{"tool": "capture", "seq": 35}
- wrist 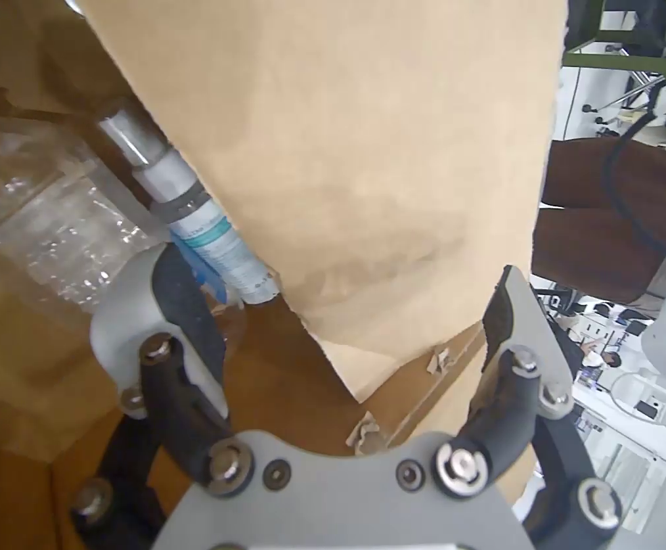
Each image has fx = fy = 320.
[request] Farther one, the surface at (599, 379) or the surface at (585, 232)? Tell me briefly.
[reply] It would be the surface at (599, 379).
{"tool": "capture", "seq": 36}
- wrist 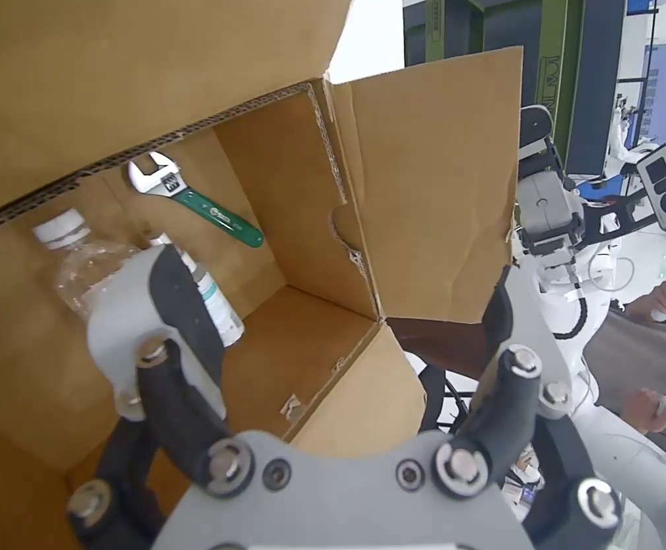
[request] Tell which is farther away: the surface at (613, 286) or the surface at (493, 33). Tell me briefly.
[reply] The more distant is the surface at (493, 33).
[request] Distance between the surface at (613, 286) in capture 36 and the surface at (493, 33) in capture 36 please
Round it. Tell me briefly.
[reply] Roughly 42 in in a straight line.
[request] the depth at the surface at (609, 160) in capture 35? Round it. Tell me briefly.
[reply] 25 in or so.
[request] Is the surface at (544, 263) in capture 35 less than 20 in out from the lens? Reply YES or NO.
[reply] NO.
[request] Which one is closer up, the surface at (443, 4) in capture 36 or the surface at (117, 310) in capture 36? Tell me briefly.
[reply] The surface at (117, 310) in capture 36 is in front.
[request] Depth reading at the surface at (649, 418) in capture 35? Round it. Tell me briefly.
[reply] Close to 143 in.
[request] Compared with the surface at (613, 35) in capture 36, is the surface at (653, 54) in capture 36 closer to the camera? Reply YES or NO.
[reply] NO.
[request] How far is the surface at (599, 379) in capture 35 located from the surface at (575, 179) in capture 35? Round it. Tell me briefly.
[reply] About 201 in apart.
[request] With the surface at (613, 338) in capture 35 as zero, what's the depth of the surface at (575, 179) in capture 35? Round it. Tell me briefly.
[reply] I'd say -140 in.
